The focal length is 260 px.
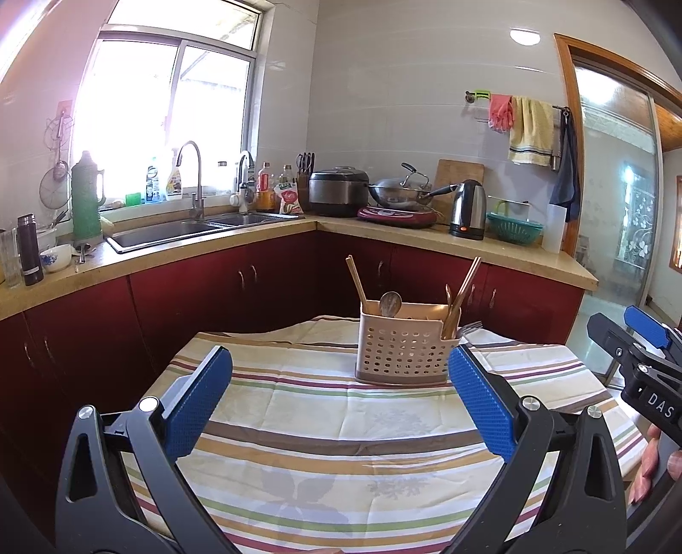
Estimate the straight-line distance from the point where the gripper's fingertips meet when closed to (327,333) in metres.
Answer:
0.534

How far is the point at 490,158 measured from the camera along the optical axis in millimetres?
1120

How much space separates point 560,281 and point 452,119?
3.371 ft

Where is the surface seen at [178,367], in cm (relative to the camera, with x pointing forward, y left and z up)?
(43.9, 33.5, -18.9)

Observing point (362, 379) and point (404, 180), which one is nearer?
point (362, 379)

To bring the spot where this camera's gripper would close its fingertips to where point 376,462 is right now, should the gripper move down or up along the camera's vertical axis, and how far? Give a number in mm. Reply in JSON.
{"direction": "down", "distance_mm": 228}

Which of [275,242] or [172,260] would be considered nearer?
[172,260]

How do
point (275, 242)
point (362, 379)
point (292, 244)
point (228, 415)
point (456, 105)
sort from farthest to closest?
point (456, 105) > point (292, 244) > point (275, 242) > point (362, 379) > point (228, 415)

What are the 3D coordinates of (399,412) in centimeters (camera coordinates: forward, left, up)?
(39.3, -9.7, -23.2)

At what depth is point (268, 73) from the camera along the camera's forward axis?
49.97 inches

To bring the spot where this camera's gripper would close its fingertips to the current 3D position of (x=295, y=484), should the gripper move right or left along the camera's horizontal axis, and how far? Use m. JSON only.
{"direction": "left", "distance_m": 0.060}

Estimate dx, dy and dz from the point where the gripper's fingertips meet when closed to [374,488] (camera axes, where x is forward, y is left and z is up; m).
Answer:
(0.125, -0.044, -0.243)

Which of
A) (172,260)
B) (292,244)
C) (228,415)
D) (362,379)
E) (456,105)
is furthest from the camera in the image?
(456,105)

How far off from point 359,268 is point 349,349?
0.533m

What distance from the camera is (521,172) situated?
104.2 cm

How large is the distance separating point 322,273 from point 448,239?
1.866 feet

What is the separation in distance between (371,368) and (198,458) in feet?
1.092

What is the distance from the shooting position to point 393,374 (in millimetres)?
452

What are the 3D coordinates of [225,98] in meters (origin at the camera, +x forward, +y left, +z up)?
(1.221, 0.709, 1.075)

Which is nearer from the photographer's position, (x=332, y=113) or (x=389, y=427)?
(x=389, y=427)

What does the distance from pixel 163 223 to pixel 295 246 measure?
0.682m

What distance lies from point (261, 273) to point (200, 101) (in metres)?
1.123

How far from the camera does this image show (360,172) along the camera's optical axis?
4.137 feet

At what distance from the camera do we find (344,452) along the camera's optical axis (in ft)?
1.030

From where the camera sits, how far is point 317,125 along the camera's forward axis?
165.5 cm

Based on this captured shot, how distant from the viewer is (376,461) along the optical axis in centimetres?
29.9

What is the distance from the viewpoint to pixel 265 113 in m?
1.370
